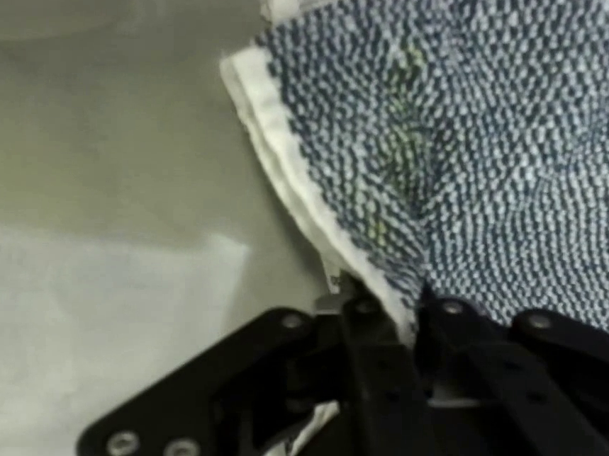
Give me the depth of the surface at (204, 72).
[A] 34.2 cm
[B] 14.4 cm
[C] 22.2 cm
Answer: B
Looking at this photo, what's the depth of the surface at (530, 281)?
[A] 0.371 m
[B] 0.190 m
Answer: B
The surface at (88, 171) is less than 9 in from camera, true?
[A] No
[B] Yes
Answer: B
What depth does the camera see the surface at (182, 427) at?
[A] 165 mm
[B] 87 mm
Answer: B
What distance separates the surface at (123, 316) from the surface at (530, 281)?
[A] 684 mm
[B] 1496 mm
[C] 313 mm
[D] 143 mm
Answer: D
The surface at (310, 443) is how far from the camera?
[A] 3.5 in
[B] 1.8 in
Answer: A
